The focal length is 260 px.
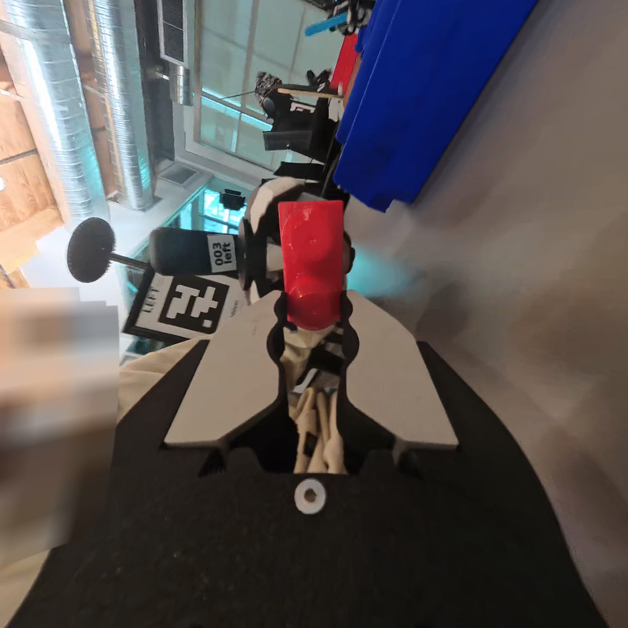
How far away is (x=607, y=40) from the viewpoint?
14.3 cm

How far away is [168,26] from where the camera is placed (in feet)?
10.237

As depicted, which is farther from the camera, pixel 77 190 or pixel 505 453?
pixel 77 190

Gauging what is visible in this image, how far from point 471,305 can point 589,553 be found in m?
0.127

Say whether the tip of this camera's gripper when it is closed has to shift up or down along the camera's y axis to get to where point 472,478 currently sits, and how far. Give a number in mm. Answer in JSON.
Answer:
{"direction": "down", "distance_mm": 45}

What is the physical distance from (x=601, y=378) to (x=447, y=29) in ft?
0.911

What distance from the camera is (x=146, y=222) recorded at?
11.048ft

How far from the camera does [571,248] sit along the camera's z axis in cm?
12.9

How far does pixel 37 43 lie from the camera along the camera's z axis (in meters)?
1.833

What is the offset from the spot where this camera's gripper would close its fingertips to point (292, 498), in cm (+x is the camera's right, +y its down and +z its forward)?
(-0.4, 4.4, -9.4)

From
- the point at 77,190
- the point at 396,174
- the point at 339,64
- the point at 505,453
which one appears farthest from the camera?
the point at 77,190

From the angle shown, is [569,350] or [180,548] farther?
[569,350]

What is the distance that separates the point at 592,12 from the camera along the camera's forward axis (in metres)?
0.157

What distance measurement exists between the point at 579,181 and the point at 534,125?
69 millimetres

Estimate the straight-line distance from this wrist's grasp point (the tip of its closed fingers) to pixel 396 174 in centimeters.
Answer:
22.7

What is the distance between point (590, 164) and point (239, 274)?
0.900 feet

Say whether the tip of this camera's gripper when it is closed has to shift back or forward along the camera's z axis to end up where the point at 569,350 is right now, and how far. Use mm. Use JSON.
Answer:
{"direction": "back", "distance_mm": 26}

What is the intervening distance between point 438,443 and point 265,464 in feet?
0.806

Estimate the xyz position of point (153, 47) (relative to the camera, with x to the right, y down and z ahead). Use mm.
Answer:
(-2077, -3443, 3405)

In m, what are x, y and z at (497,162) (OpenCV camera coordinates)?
(0.138, -0.114, 0.198)

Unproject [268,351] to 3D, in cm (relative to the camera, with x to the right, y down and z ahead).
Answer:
(-1.5, 1.3, 8.8)

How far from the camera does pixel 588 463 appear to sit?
0.101 metres

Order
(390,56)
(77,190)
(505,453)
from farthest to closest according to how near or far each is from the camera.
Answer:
1. (77,190)
2. (390,56)
3. (505,453)

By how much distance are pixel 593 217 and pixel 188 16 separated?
481.7 centimetres

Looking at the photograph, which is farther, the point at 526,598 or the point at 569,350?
the point at 569,350

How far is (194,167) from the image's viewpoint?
465.4 centimetres

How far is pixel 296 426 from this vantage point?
1.388 feet
